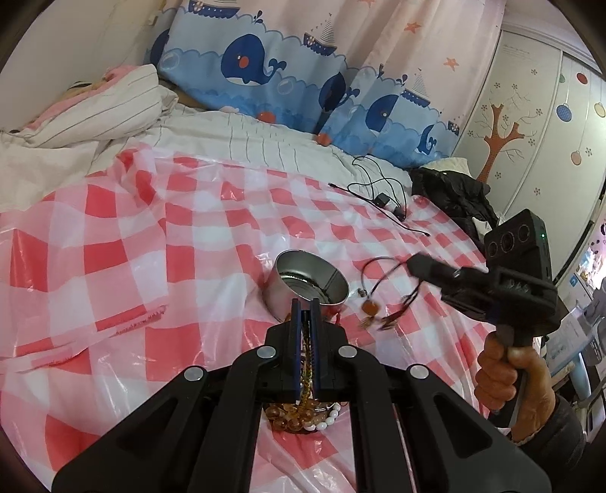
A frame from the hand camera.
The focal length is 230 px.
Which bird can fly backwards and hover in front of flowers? The hummingbird
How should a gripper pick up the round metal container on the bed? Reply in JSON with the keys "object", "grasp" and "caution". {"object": "round metal container", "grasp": "pinch the rim with one finger inside and one outside", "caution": "grip gently and lift slowly so it does not slip or drag the sheet"}
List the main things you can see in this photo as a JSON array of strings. ["checked plastic sheet", "bed", "round metal container", "beaded jewellery", "black cables", "curtain with whales and boats", "pillow", "hand holding a black gripper device", "wardrobe doors with a tree design", "dark jacket or cloth"]
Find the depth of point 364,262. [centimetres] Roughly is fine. 42 centimeters or so.
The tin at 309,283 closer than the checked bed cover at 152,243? No
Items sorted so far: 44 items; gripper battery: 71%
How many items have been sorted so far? So far, 44 items have been sorted.
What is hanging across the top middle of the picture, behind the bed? It is a curtain printed with blue whales and sailing boats.
